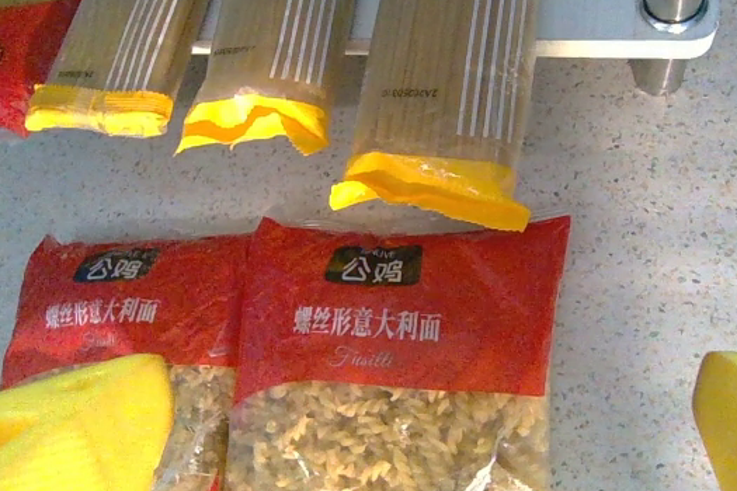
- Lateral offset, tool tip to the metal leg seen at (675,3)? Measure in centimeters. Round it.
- right: 11 cm
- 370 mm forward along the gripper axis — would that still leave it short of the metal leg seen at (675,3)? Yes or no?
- no
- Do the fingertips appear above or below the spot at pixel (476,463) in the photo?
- above
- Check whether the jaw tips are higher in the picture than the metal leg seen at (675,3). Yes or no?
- no
